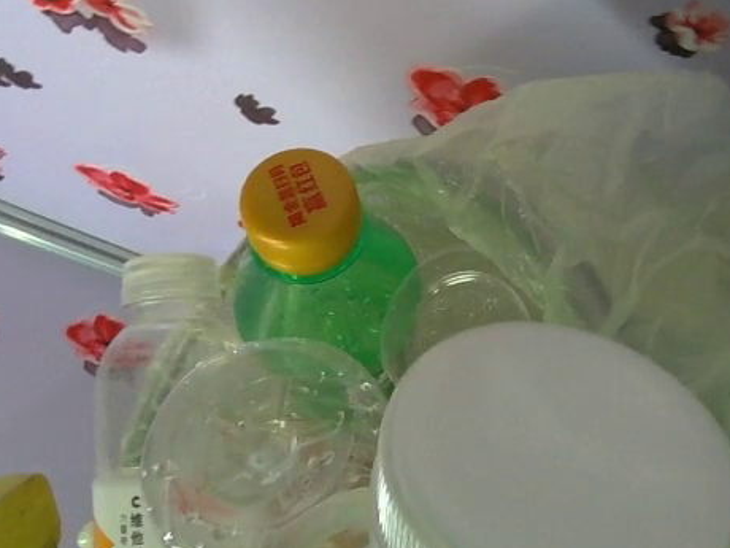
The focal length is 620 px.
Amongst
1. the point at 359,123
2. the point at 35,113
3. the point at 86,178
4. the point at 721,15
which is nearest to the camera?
the point at 721,15

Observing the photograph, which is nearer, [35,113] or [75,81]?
[75,81]

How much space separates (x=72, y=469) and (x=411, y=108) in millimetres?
673

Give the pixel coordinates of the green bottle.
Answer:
(316, 269)

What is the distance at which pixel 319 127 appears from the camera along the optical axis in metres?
0.518

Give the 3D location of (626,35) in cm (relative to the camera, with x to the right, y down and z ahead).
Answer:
(15.7, -14.4, 36.9)

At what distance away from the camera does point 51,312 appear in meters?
0.833

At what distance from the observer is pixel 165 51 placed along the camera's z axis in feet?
1.511

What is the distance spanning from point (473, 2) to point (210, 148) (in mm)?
306

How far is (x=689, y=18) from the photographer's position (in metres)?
0.349

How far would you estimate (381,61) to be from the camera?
427 millimetres

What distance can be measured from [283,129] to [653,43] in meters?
0.291

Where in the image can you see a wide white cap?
(562,483)

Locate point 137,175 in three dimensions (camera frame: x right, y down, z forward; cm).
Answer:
(-24.7, -10.7, 65.9)

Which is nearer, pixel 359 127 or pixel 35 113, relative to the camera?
pixel 359 127

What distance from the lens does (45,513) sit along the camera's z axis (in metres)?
0.093

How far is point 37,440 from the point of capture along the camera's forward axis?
2.619 feet

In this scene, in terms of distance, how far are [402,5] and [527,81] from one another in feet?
0.339

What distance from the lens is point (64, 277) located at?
0.850 metres
